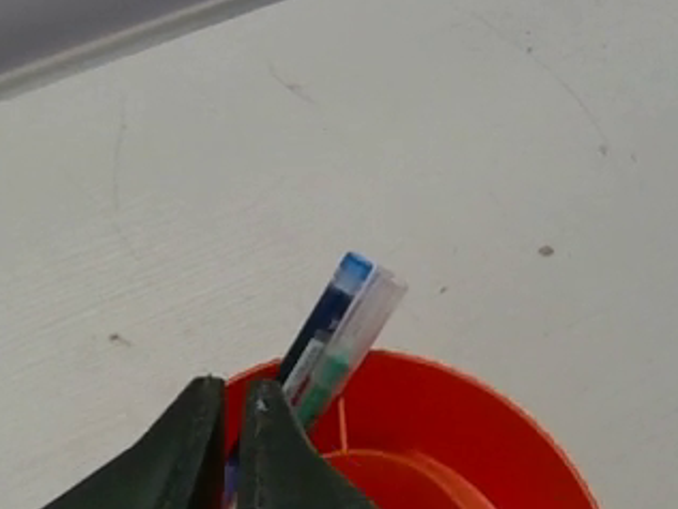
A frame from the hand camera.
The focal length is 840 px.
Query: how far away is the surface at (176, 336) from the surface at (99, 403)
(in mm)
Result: 46 mm
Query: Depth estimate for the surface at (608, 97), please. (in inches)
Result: 18.4 in
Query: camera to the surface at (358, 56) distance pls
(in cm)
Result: 47.8 cm
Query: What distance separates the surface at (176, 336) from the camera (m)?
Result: 0.376 m
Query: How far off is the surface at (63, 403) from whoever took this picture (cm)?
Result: 35.6 cm
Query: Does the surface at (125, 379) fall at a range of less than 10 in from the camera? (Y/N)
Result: N
